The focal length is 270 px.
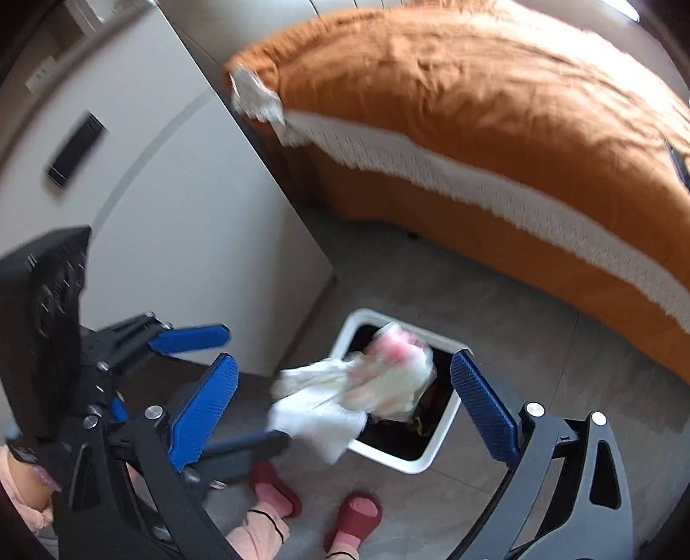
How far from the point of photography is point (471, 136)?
296 millimetres

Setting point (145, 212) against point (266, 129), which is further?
point (266, 129)

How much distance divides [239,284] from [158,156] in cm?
25.5

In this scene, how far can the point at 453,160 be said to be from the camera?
13.19 inches

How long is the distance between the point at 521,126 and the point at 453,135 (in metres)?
0.103

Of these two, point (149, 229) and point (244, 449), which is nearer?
point (244, 449)

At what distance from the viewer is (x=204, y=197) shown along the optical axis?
29.8 cm

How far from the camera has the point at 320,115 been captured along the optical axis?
39.5 centimetres

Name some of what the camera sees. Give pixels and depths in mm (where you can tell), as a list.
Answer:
- paper (319, 413)
- white cabinet (172, 215): 268 mm

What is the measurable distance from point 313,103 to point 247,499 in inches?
39.69

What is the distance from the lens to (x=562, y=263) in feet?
1.192

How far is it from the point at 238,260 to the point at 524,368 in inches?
27.40

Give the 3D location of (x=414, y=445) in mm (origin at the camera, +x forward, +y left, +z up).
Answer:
(340, -107, -249)

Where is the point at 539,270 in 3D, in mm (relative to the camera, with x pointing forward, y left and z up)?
(435, -397, 25)

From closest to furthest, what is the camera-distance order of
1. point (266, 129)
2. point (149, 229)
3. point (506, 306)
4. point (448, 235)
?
point (149, 229)
point (266, 129)
point (448, 235)
point (506, 306)

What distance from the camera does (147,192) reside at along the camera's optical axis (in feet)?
0.741

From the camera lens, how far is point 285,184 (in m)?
0.715

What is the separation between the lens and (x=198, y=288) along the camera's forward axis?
0.350 metres
